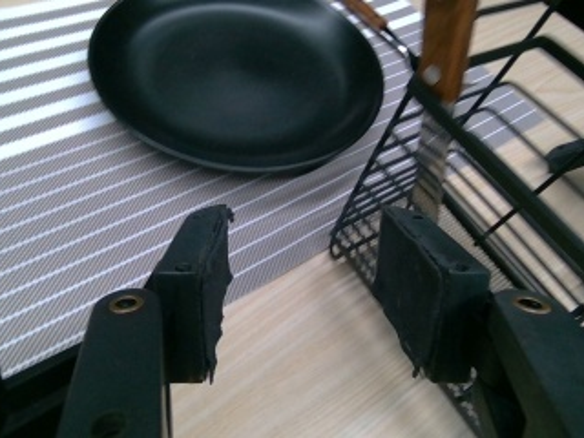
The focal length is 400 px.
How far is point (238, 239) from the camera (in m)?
0.240
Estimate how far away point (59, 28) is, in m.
0.311
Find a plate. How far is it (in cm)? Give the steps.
Location: (238, 77)
Edge pixels: (95, 86), (382, 86)
Span in the image = 382 - 95 = 287 px
Real span: about 19.7 cm
Depth = focal length * real span / span in the image = 400 * 19.7 / 287 = 27.5 cm
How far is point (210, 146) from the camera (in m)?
0.259
